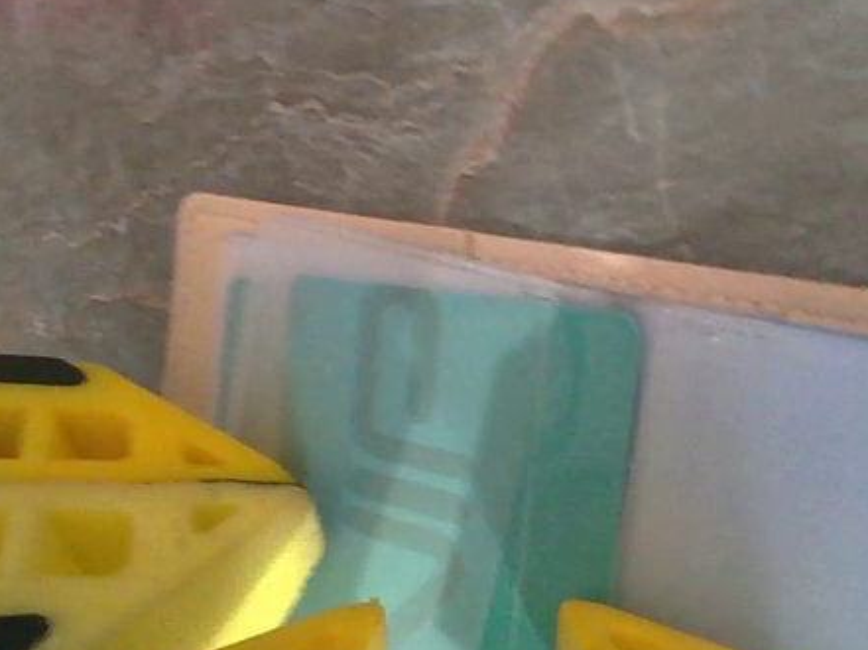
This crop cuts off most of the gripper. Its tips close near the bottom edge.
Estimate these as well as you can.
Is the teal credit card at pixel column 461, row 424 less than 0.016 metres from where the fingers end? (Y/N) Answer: N
